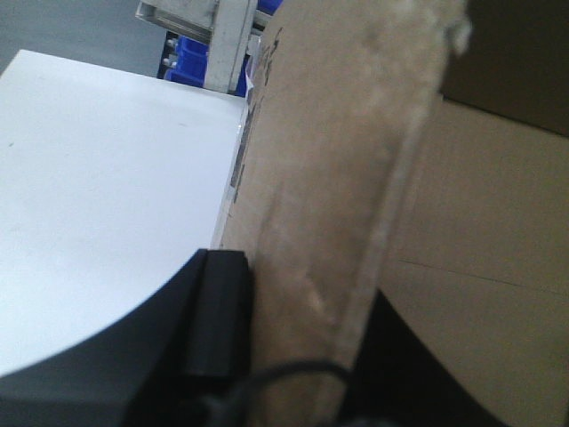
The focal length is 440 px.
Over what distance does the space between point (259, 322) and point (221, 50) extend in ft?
2.291

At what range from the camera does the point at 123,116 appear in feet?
2.273

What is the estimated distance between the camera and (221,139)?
0.732 meters

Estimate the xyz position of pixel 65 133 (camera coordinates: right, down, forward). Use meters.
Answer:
(-0.304, -0.087, 0.641)

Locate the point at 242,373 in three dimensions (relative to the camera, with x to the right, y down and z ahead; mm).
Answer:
(-6, 31, 76)

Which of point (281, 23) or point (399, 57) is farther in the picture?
point (281, 23)

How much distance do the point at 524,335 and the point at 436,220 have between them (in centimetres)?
11.5

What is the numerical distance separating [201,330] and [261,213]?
1.62 inches

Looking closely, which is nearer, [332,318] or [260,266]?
[332,318]

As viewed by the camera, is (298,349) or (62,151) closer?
(298,349)

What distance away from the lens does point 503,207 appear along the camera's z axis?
13.58 inches

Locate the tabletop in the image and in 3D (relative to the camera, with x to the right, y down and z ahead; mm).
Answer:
(89, 178), at (-257, -21, 611)

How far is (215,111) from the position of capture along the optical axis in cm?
75.6

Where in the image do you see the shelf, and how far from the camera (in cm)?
[233,44], 72.8 cm

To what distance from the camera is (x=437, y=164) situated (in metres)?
0.341

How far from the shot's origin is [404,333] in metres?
0.079

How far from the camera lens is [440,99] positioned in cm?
34.9

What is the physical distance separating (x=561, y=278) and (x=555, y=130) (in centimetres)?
12.0

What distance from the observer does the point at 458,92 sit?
32.4 centimetres
